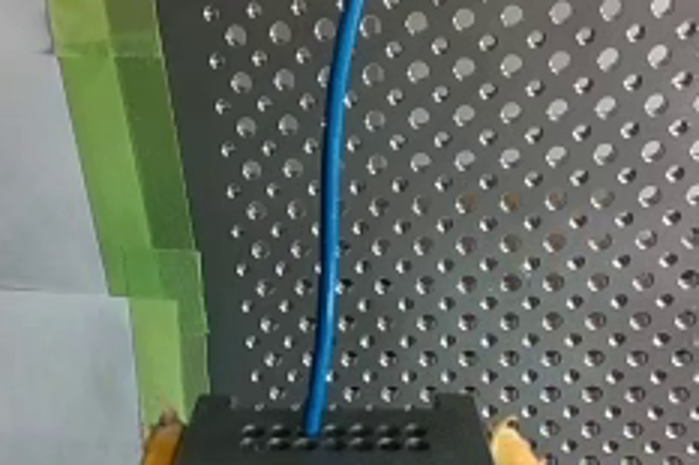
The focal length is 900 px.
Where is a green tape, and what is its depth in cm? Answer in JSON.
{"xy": [130, 178], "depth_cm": 43.8}
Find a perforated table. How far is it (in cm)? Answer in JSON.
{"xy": [697, 253], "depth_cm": 41.2}
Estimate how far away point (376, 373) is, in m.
0.462
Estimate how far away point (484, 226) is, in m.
0.422
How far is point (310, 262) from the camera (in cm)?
44.3
